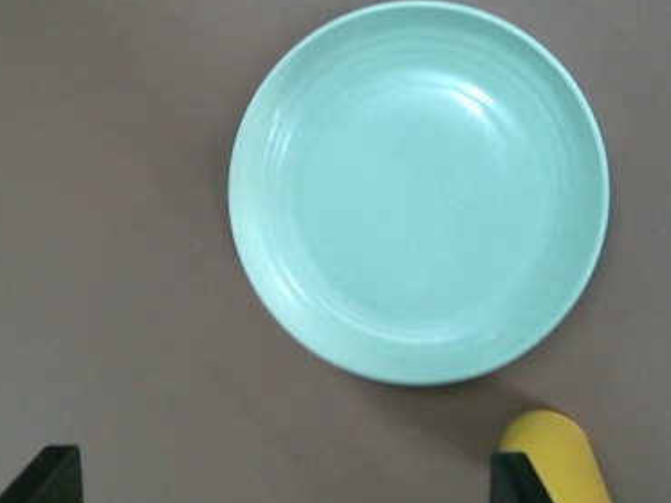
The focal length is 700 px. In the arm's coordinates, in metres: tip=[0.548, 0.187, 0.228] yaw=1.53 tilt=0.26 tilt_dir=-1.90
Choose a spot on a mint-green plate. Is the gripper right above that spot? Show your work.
Mint-green plate: at (419, 190)
Where the gripper would land: (416, 302)
Gap right in the image ≈ 0.002 m
Gap up in the image ≈ 0.061 m
Image right, in the arm's axes = (cos(yaw), sin(yaw)) = (cos(1.53), sin(1.53)) = (0.041, 0.999)
Image up, in the arm's axes = (-sin(yaw), cos(yaw)) = (-0.999, 0.041)
Move = gap right · image right + gap up · image up = 0.002 · (0.041, 0.999) + 0.061 · (-0.999, 0.041) = (-0.061, 0.004) m
Goal = tip + move = (0.548, 0.187) + (-0.061, 0.004) = (0.487, 0.191) m
Distance to move = √((-0.061)² + 0.004²) = 0.061 m
Lined up (within 0.02 m)? 0.061 ≥ 0.02, so no
